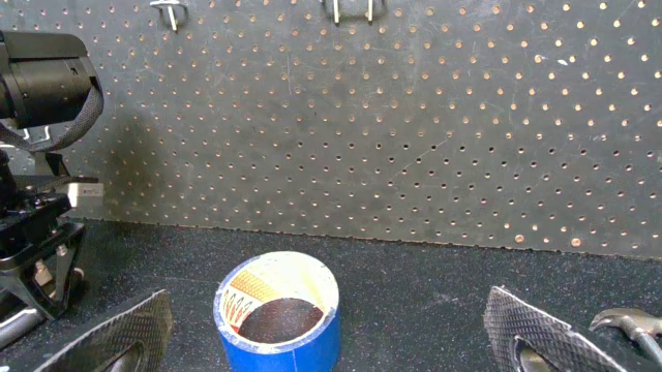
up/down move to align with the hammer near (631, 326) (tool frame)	12.5 centimeters down
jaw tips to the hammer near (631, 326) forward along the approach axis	9.5 centimeters
